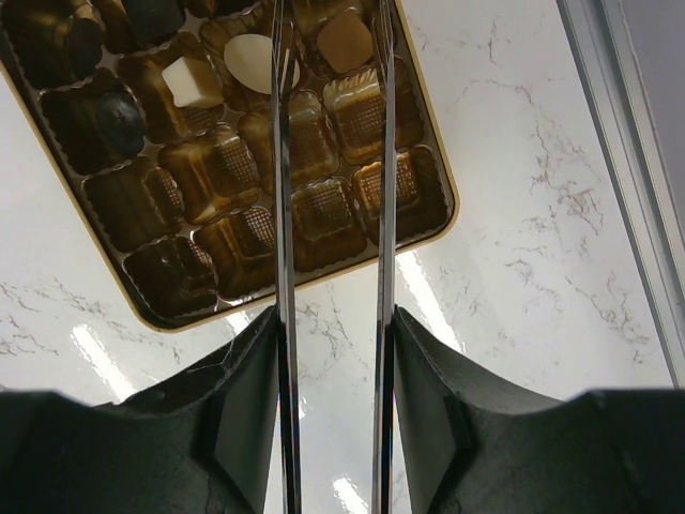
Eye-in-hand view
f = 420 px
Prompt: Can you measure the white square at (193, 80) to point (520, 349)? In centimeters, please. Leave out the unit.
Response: 26.6

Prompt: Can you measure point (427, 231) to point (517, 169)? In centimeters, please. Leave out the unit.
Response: 9.0

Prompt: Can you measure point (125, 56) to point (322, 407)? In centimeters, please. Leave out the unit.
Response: 24.9

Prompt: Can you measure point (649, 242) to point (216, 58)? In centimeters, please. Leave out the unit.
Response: 29.1

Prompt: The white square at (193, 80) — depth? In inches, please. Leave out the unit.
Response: 8.0

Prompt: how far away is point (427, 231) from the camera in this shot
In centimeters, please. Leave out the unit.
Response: 21.5

